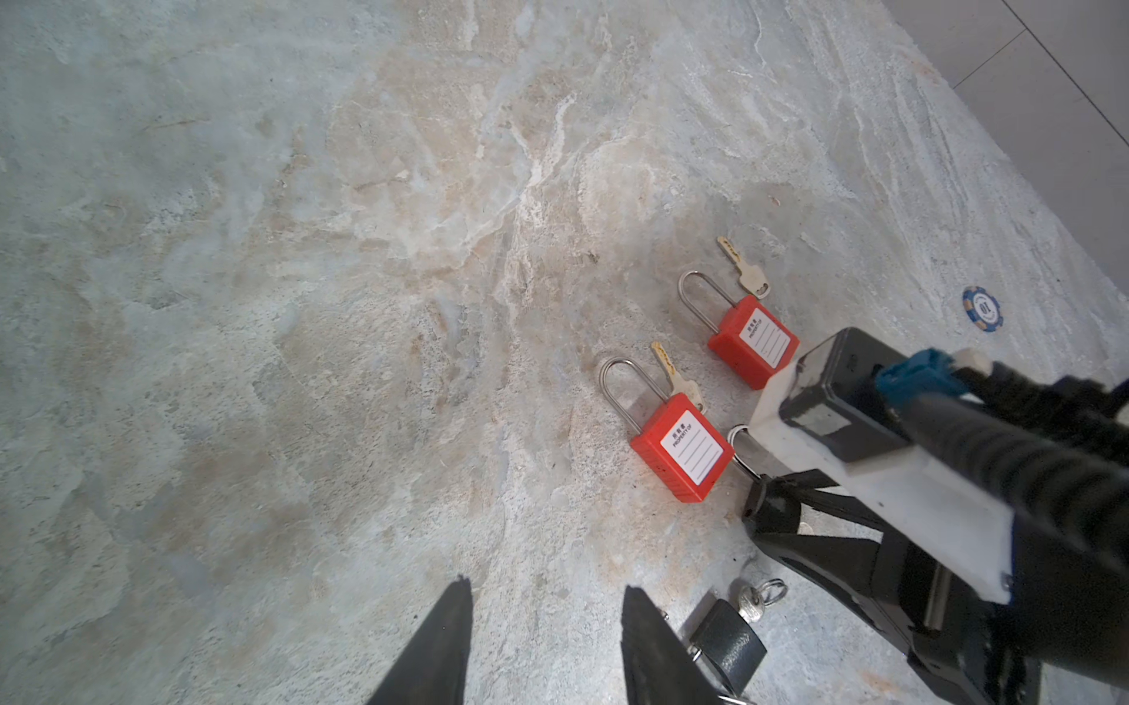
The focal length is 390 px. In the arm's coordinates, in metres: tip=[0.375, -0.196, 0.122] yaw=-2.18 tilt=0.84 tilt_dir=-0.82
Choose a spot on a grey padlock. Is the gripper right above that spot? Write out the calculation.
Grey padlock: pixel (727, 641)
Going straight down, the gripper lands at: (487, 563)
Error right in the image ≈ 0.125 m
Error up in the image ≈ -0.038 m
Image right, in the arm's axes = (cos(yaw), sin(yaw)) = (cos(-2.18), sin(-2.18)) = (-0.572, -0.820)
Image up, in the arm's axes = (-sin(yaw), cos(yaw)) = (0.820, -0.572)
Move = error right × image right + error up × image up = 0.125 × (-0.572, -0.820) + (-0.038) × (0.820, -0.572) = (-0.103, -0.081) m
Target = tip + move = (0.375, -0.196) + (-0.103, -0.081) = (0.272, -0.277) m
Length of the move = √((-0.103)² + (-0.081)²) = 0.131 m
Lined up (within 0.02 m)? 0.131 ≥ 0.02, so no
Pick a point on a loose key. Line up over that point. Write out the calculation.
Loose key: pixel (675, 375)
Going straight down, the gripper lands at: (487, 563)
Error right in the image ≈ 0.115 m
Error up in the image ≈ 0.101 m
Image right, in the arm's axes = (cos(yaw), sin(yaw)) = (cos(-2.18), sin(-2.18)) = (-0.572, -0.820)
Image up, in the arm's axes = (-sin(yaw), cos(yaw)) = (0.820, -0.572)
Move = error right × image right + error up × image up = 0.115 × (-0.572, -0.820) + 0.101 × (0.820, -0.572) = (0.017, -0.152) m
Target = tip + move = (0.375, -0.196) + (0.017, -0.152) = (0.392, -0.348) m
Length of the move = √(0.017² + (-0.152)²) = 0.153 m
Lined up before moving (within 0.02 m)? 0.153 ≥ 0.02, so no
